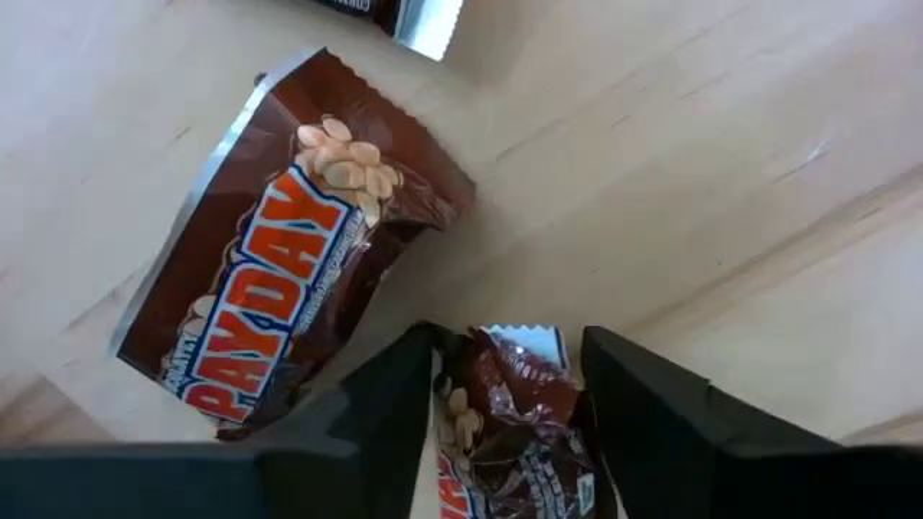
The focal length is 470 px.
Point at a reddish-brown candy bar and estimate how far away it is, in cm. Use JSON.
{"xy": [332, 179], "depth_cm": 7.6}
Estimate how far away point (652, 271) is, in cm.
10.2
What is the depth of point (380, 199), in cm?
7.9
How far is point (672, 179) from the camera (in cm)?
9.4
